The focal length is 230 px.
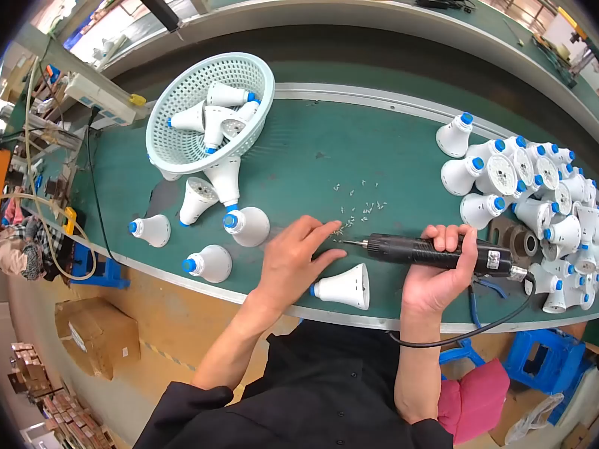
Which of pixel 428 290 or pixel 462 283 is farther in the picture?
pixel 428 290

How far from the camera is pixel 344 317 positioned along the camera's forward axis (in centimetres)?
33.5

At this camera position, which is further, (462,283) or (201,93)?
(201,93)

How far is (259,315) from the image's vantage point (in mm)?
292

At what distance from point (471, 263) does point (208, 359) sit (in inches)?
15.55

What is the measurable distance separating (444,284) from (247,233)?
29.3cm

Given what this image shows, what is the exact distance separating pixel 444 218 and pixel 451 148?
4.94 inches

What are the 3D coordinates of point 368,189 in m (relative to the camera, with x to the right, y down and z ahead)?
(0.110, -0.057, 0.354)

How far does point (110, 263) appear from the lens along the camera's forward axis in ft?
3.583

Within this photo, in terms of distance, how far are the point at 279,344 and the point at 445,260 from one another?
34.7 cm

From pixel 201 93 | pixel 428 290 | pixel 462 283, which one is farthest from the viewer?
pixel 201 93

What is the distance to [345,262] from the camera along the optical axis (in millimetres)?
345

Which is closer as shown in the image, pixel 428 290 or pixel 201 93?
pixel 428 290

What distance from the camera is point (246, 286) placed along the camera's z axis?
364mm

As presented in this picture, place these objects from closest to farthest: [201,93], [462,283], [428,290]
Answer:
[462,283] → [428,290] → [201,93]

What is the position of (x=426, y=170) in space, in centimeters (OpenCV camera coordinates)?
(21.5, -9.4, 34.3)

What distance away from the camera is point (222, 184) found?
34.9cm

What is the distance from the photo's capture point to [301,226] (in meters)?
0.302

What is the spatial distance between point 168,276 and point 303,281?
0.894ft

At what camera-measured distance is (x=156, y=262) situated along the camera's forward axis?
404 millimetres

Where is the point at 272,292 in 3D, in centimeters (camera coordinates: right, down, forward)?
(-3.6, 8.8, 29.0)

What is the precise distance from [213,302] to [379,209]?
1163 mm

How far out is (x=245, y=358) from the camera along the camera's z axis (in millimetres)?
318
